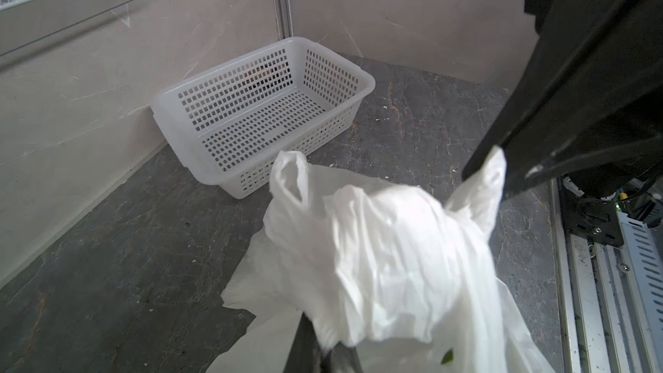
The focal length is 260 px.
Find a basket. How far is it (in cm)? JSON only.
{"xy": [279, 99], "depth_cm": 61.5}
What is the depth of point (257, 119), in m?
0.572
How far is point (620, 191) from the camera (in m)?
0.427
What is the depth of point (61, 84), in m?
0.381
